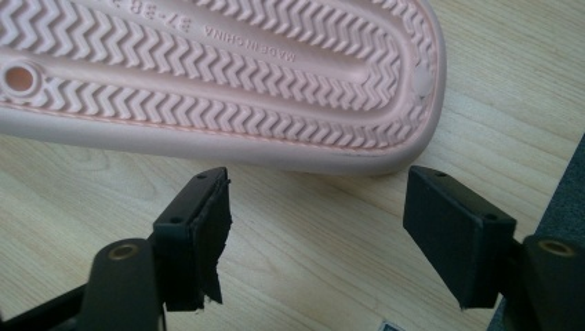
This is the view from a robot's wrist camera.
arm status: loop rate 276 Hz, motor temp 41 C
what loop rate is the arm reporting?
276 Hz
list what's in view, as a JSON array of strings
["pink shoe sole", "black gripper fingers", "light wood-grain surface", "dark strip at right edge"]
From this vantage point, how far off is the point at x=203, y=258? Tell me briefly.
Maybe 72 mm.
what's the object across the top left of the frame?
A shoe or slipper, sole showing.
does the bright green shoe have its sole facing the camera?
Sole faces the camera, but it's pale pink, not green.
